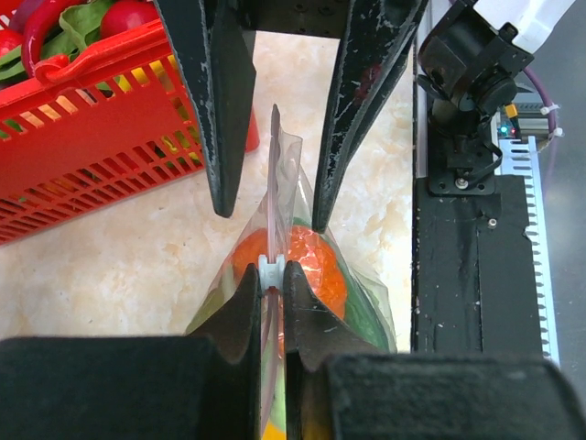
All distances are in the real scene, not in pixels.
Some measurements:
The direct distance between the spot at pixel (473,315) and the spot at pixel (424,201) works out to 13.1 cm.
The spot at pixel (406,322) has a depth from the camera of 41.1 cm.
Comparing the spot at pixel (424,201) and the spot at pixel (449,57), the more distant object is the spot at pixel (424,201).
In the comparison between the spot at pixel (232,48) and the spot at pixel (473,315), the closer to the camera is the spot at pixel (232,48).
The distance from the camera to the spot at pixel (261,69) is 54.8 cm.
